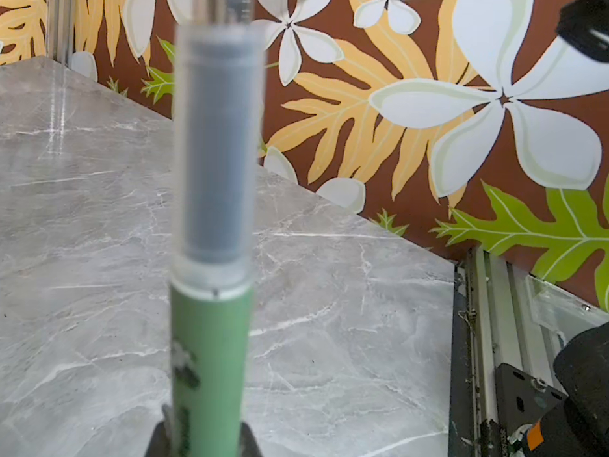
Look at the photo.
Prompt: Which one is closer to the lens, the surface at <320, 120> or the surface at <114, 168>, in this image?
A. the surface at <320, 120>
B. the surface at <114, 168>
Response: B

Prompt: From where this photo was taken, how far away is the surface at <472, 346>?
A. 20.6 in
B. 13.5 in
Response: A

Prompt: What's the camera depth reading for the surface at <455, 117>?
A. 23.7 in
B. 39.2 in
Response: A

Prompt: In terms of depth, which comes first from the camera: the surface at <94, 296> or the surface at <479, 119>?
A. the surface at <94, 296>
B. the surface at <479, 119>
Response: A

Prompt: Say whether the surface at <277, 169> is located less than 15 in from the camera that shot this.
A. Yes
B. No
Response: B

